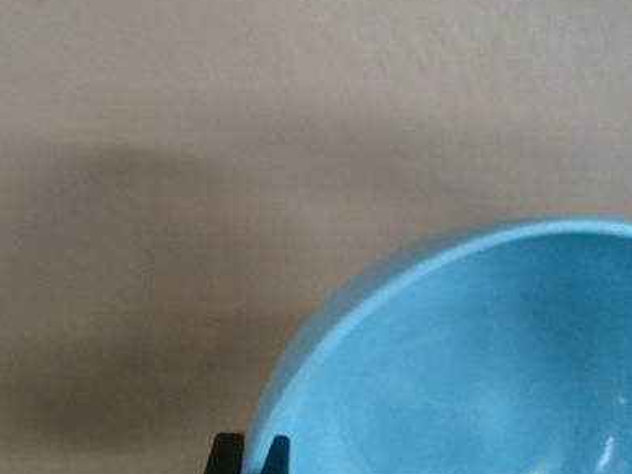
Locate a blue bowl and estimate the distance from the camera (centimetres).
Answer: (544, 412), 19.3cm
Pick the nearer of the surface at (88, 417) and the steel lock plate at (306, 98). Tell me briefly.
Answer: There isn't a steel lock plate in this view.
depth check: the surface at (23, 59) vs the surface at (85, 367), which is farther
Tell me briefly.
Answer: It's the surface at (85, 367).
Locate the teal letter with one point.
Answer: There isn't a teal letter in this view.
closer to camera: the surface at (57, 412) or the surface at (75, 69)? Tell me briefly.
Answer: The surface at (75, 69) is nearer.
